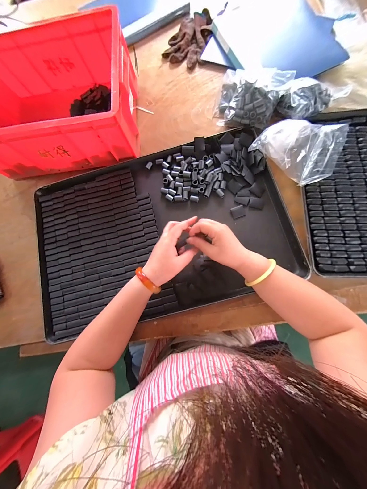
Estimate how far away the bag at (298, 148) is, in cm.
39.7
